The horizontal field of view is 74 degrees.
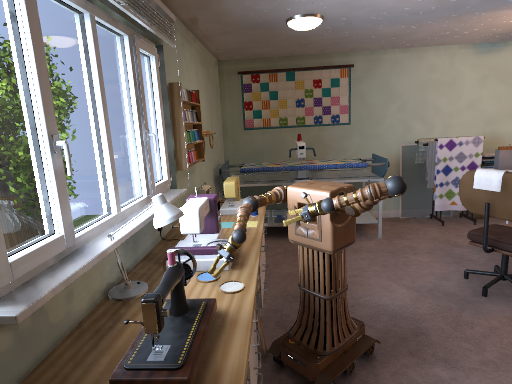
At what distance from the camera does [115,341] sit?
1.19 m

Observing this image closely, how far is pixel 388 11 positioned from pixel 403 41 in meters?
1.45

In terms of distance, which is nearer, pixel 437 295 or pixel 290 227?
pixel 290 227

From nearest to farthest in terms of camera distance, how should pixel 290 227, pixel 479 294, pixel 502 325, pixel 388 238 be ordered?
1. pixel 290 227
2. pixel 502 325
3. pixel 479 294
4. pixel 388 238

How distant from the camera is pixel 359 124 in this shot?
4.92 meters

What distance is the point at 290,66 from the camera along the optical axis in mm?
4810

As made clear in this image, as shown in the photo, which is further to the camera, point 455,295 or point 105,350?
point 455,295

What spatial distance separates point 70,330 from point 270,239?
331.4 centimetres

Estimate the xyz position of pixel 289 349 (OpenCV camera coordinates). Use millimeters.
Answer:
(198, 931, 2003)

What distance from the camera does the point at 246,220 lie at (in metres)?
1.73

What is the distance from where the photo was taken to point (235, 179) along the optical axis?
2863 mm

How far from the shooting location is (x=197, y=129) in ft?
10.42

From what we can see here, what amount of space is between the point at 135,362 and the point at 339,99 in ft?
14.90

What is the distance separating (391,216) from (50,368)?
192.72 inches

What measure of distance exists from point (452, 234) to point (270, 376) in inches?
131.04

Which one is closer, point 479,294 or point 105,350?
point 105,350

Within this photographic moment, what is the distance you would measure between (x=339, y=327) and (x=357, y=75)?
3.82m

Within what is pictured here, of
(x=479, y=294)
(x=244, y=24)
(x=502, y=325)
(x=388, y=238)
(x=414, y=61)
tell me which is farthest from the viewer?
(x=414, y=61)

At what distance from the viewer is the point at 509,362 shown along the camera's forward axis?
206.1 centimetres

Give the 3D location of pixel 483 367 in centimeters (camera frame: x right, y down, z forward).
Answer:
(136.4, 105.2, 203.2)

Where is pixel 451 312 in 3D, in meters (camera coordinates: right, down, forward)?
(1.506, 0.928, 2.610)

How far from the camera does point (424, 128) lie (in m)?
4.87

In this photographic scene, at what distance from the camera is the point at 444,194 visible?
4608 mm
